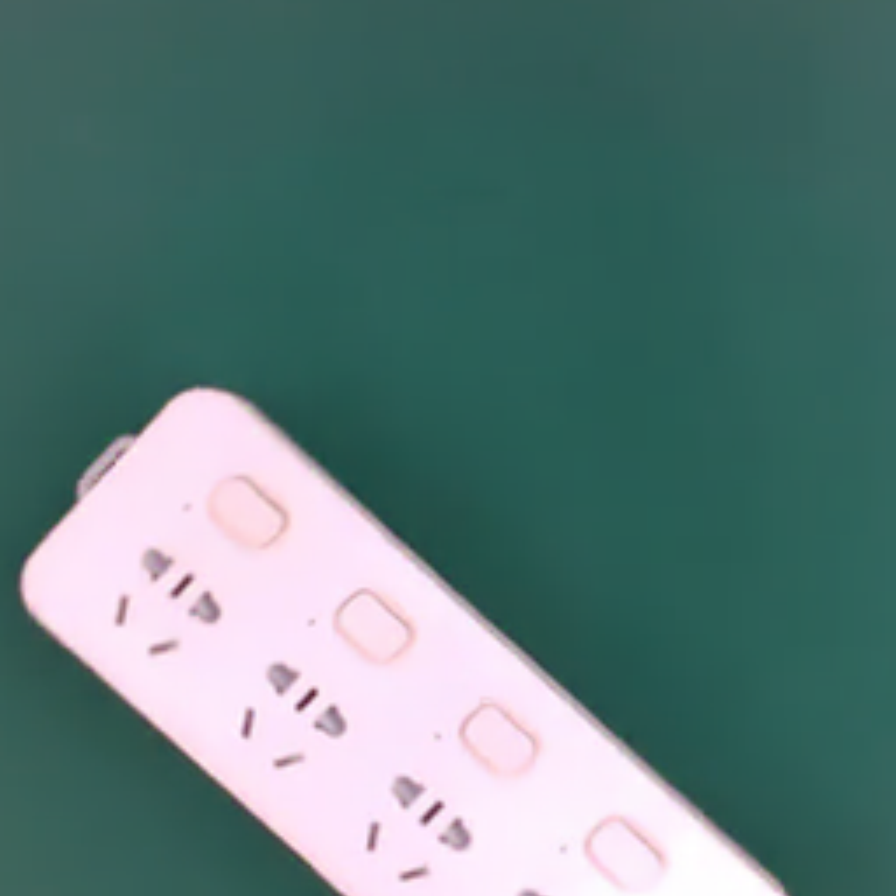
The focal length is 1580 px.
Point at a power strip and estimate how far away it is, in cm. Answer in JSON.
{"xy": [218, 582], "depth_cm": 39.3}
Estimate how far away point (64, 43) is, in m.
0.415
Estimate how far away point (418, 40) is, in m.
0.412
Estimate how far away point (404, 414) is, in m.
0.417
